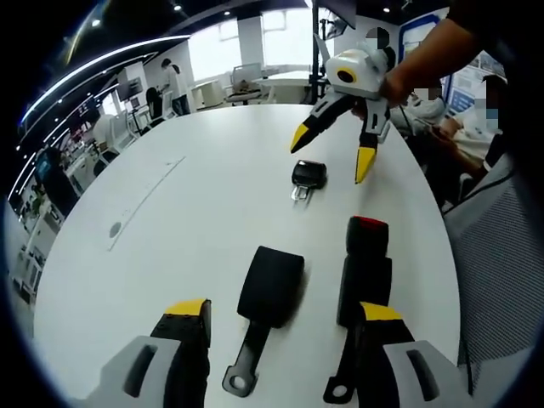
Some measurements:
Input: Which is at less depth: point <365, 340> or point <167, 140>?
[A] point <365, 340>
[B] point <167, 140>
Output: A
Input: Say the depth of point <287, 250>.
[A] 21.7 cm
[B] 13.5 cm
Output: A
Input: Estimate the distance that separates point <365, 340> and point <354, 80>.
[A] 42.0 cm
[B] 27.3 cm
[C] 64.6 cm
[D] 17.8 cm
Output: B
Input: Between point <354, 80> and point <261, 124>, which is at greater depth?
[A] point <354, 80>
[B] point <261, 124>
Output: B
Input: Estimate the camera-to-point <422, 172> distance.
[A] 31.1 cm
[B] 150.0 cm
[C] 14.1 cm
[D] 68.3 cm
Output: A
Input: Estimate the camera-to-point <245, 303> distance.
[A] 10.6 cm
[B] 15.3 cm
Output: B
